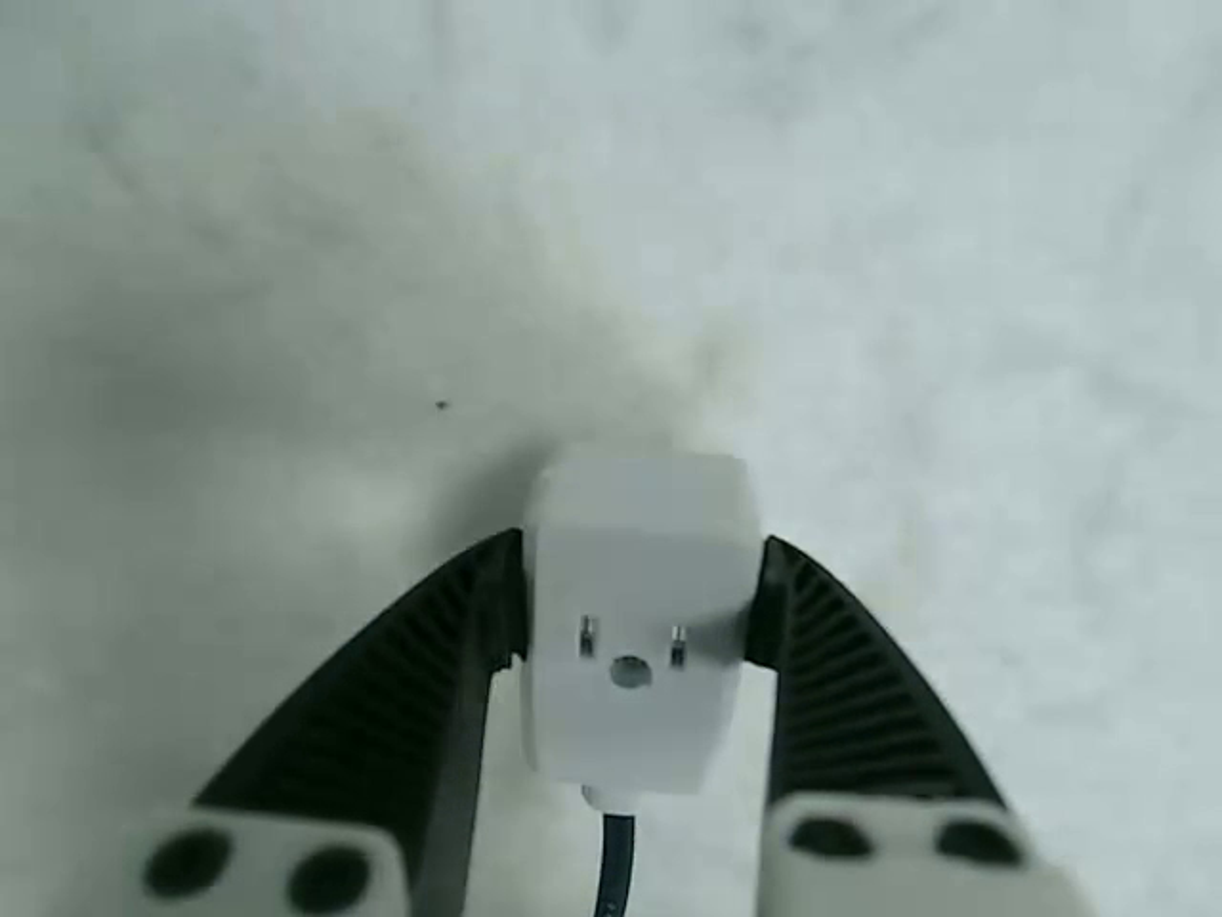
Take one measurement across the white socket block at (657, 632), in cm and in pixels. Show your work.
Physical span ≈ 3.1 cm
Edge pixels: (530, 625), (742, 638)
Span in pixels = √((742 − 530)² + (638 − 625)²) = 212 px
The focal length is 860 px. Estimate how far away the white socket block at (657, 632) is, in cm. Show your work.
Depth = focal length × physical span ÷ span in pixels = 860 × 3.1 ÷ 212 = 12.6 cm
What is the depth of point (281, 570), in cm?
16.0
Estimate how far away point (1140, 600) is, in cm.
15.8
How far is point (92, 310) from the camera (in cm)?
14.2
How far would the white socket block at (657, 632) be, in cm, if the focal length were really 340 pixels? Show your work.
Depth = focal length × physical span ÷ span in pixels = 340 × 3.1 ÷ 212 = 5.0 cm
